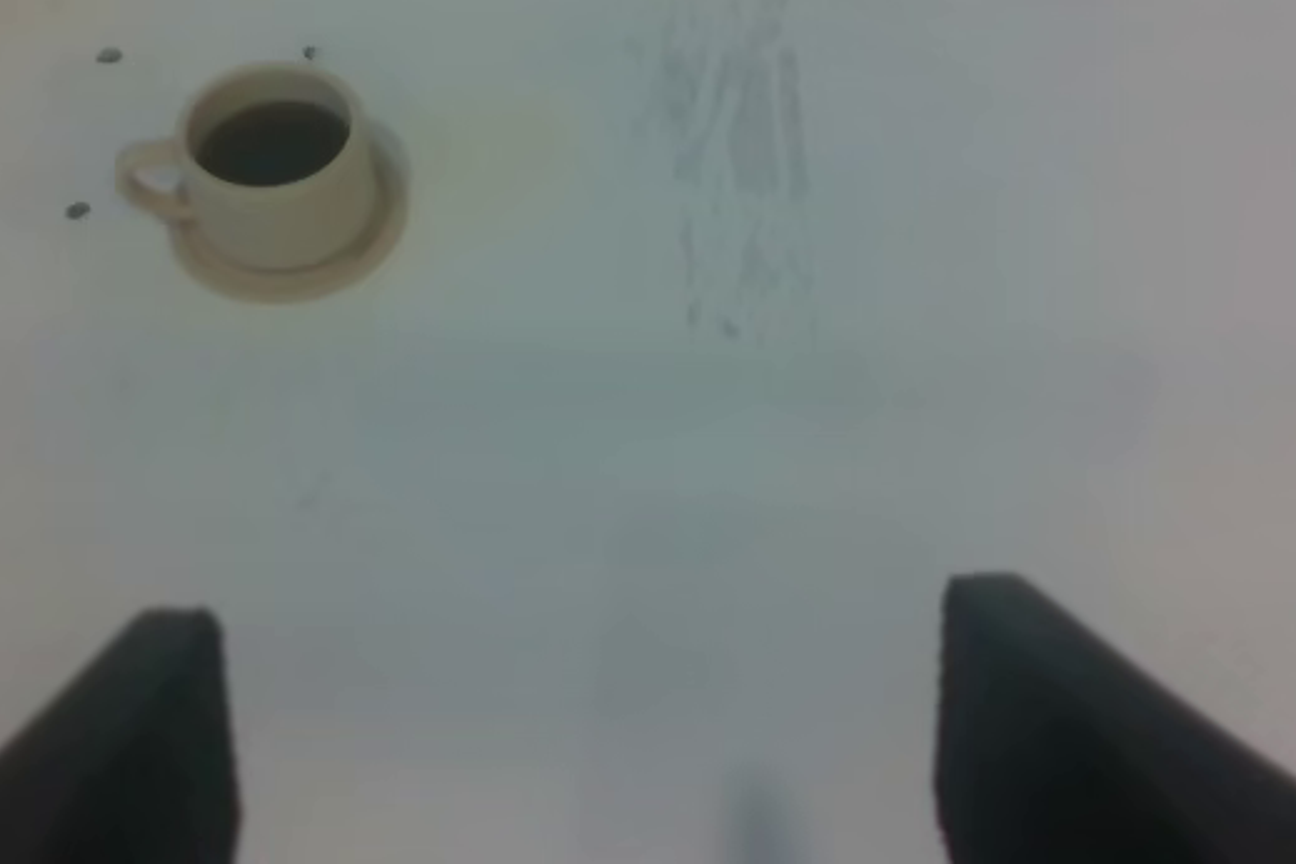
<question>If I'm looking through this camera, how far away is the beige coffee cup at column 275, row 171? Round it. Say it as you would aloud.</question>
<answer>Forty-six centimetres.</answer>
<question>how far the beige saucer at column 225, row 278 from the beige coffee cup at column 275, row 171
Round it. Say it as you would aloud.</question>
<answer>Four centimetres.</answer>
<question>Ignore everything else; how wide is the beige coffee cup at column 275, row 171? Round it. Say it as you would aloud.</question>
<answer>Six centimetres.</answer>
